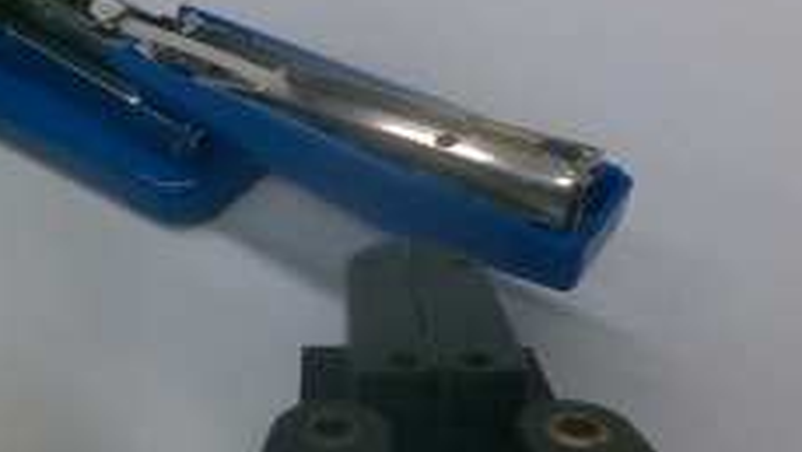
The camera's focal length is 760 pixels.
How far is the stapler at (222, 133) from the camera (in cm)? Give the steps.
True span ≈ 4.7 cm
Opposite edges: (187, 226), (262, 33)
Span in the image = √((262 − 187)² + (226 − 33)²) = 207 px
Depth = focal length × true span / span in the image = 760 × 4.7 / 207 = 17.3 cm
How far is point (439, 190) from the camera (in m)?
0.135
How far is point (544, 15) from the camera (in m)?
0.240
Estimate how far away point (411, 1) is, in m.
0.247
